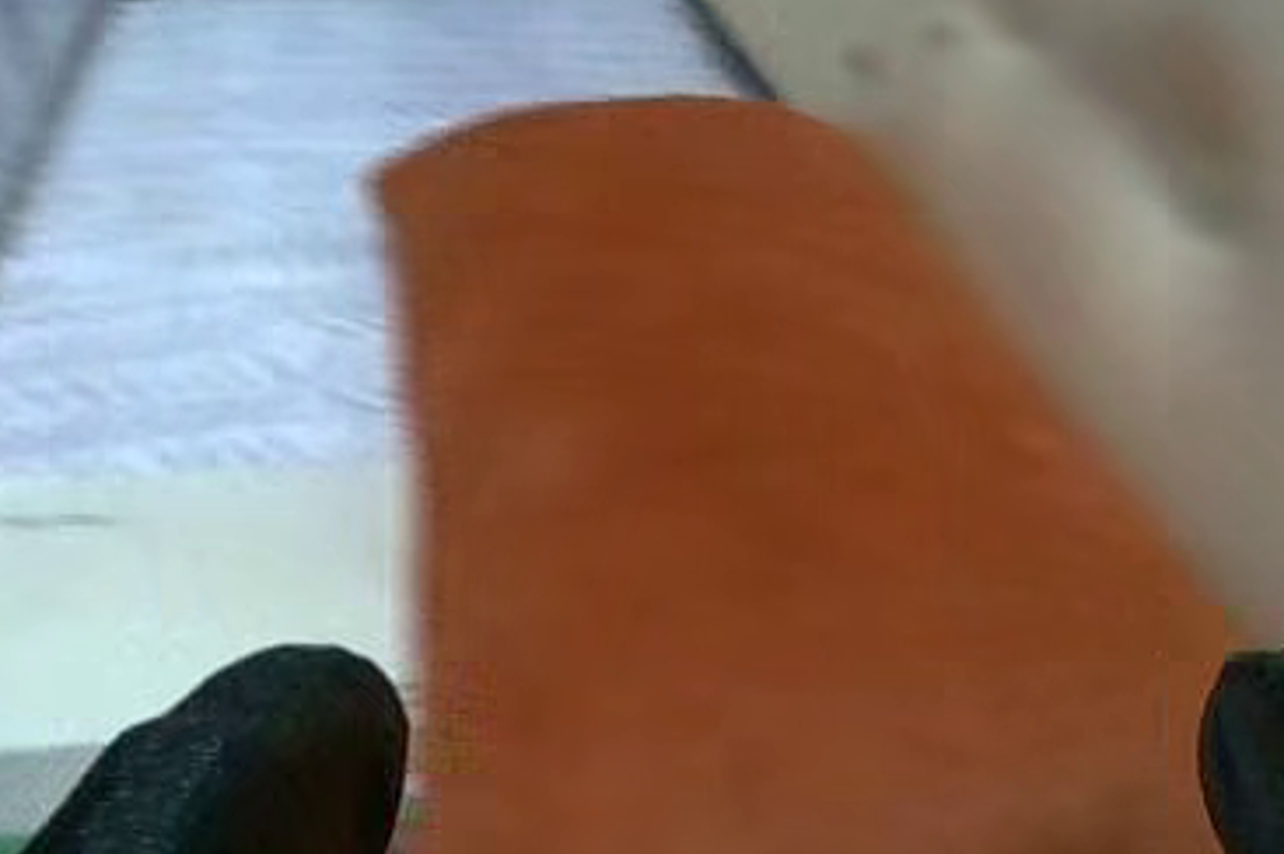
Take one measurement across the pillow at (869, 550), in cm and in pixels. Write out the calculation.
Physical size ≈ 20.8 cm
Endpoints: (421, 601), (1151, 518)
Size in the image = √((1151 − 421)² + (601 − 518)²) = 735 px
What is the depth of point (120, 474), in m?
0.55
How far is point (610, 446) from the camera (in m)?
0.42
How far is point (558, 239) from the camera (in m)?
0.52
